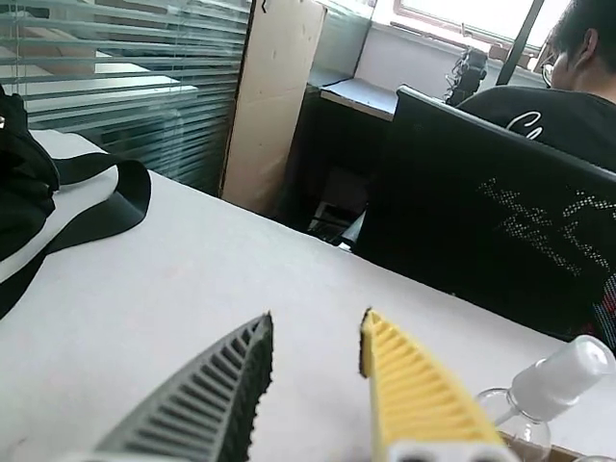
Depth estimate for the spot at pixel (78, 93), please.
29.9in.
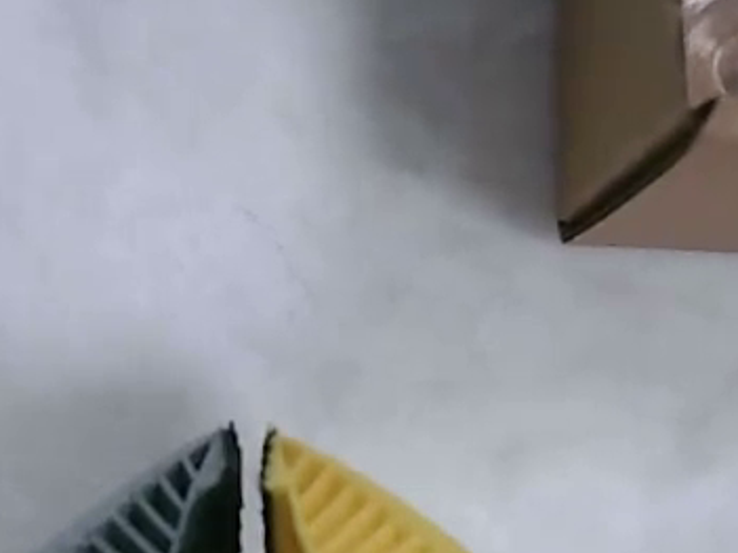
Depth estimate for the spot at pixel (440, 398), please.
6.8in.
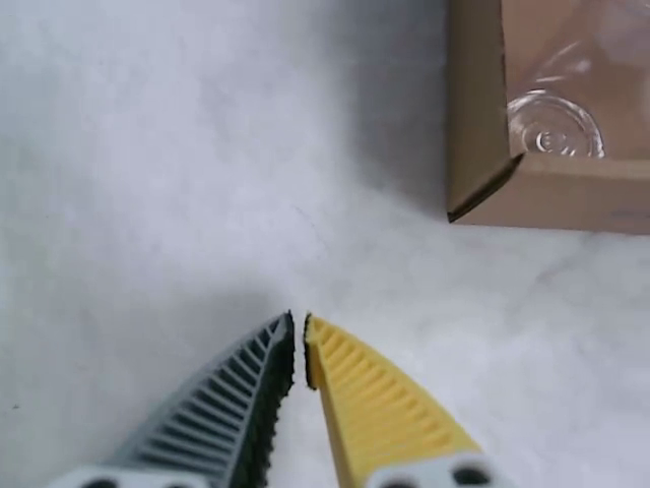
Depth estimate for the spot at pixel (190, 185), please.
6.6in.
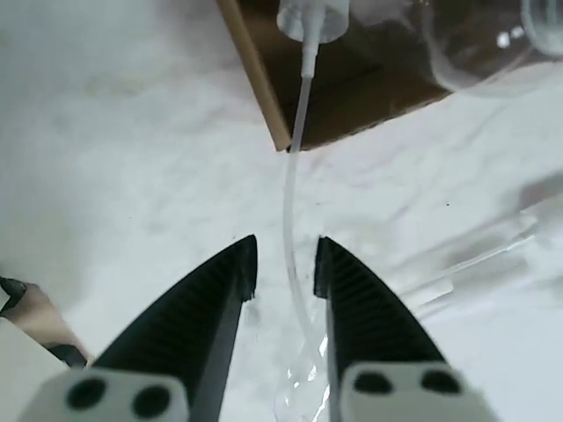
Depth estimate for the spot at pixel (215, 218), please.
8.1in.
